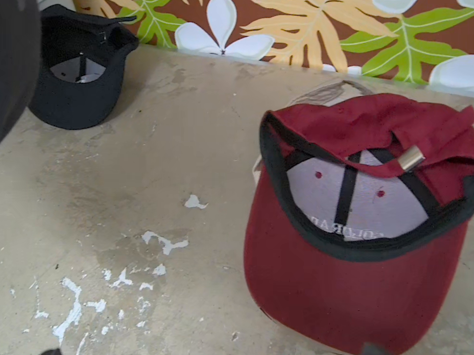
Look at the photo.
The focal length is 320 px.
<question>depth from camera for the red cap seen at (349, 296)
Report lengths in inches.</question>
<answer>around 11.3 in</answer>
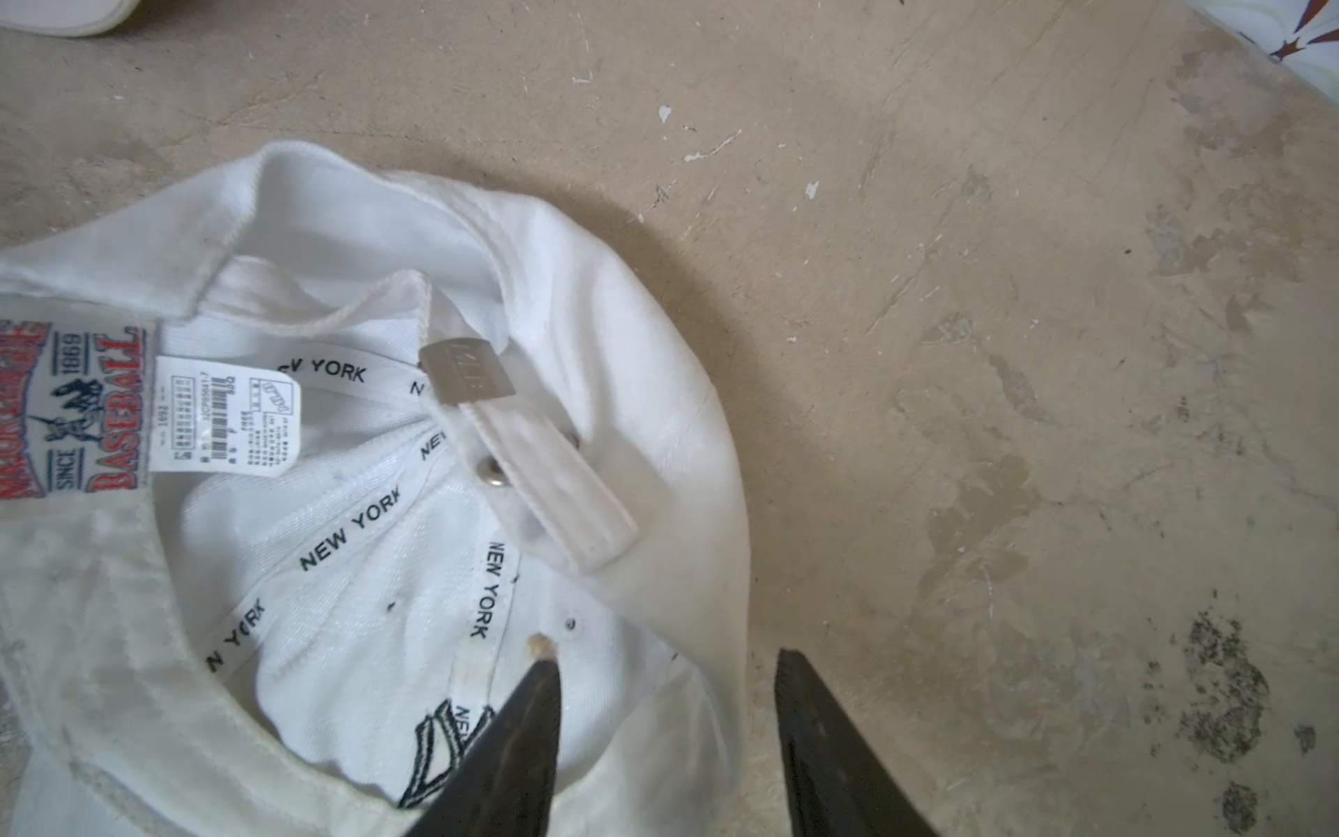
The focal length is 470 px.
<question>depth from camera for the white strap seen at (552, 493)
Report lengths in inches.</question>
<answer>around 4.3 in</answer>
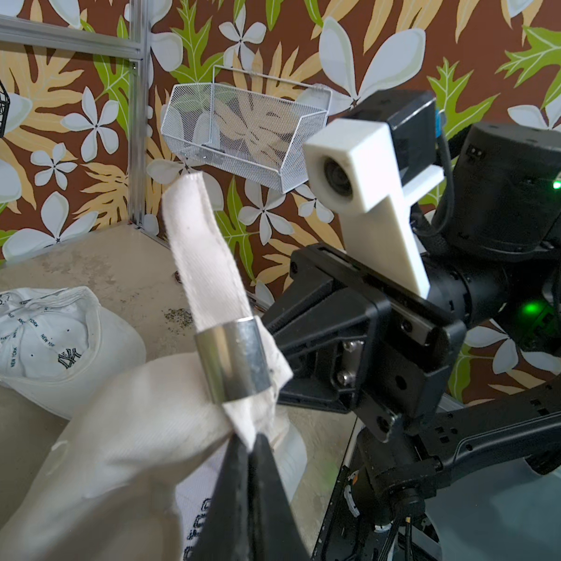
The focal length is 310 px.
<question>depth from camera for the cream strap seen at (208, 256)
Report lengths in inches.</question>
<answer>around 3.5 in</answer>
